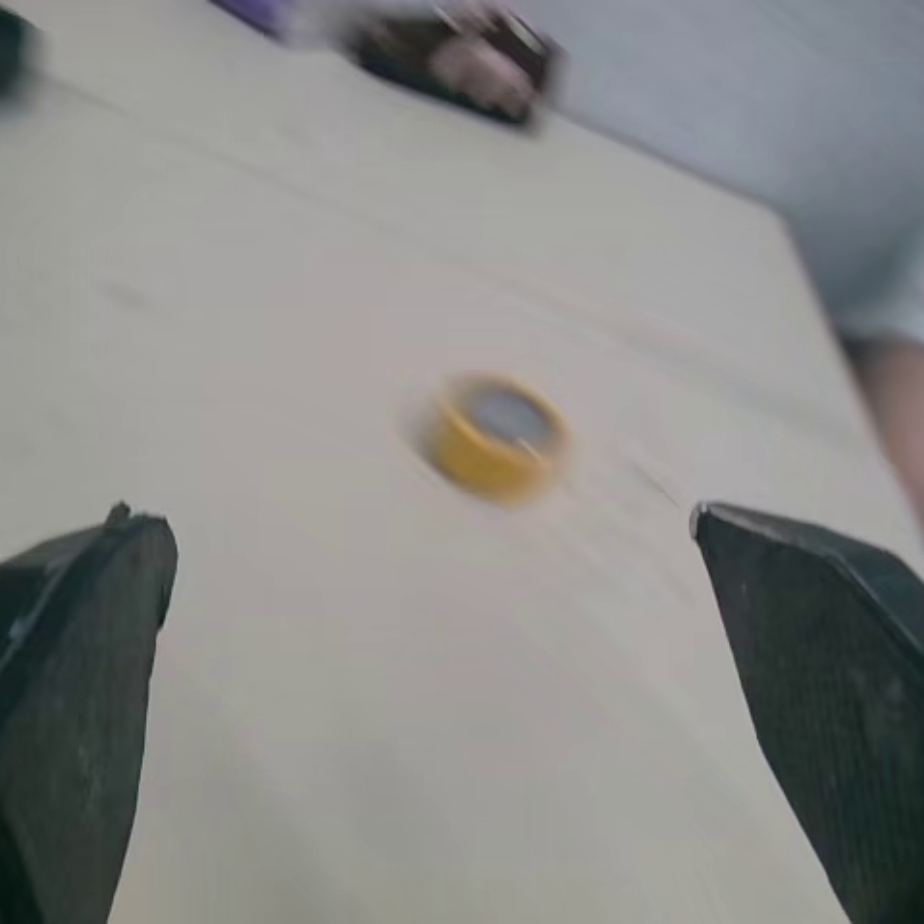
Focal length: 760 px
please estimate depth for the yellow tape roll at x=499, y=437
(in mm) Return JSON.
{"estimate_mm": 263}
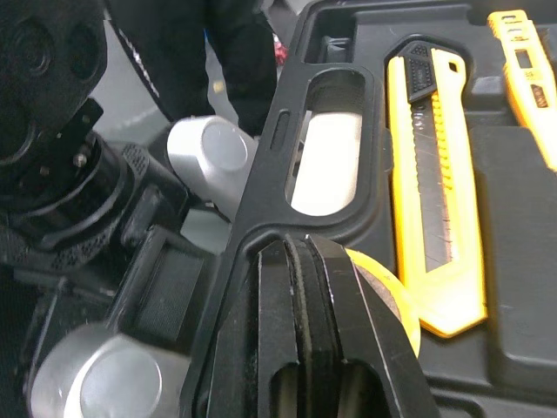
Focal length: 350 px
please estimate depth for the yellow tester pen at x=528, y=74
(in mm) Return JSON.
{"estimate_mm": 152}
